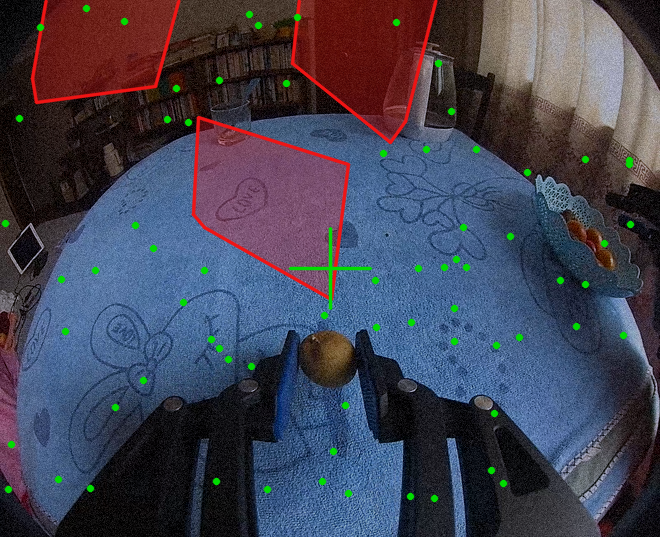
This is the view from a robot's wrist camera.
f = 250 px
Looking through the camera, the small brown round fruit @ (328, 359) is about 103 millimetres away.
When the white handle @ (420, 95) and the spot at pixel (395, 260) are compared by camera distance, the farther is the white handle @ (420, 95).
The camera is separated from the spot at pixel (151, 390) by 126 millimetres.
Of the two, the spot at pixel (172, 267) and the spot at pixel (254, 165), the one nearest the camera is the spot at pixel (172, 267).
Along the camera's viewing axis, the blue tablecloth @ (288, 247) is 218 millimetres out.
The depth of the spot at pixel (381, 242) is 223 millimetres.
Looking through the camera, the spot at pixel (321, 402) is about 130 millimetres away.
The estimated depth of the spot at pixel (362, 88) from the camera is 1572 millimetres.
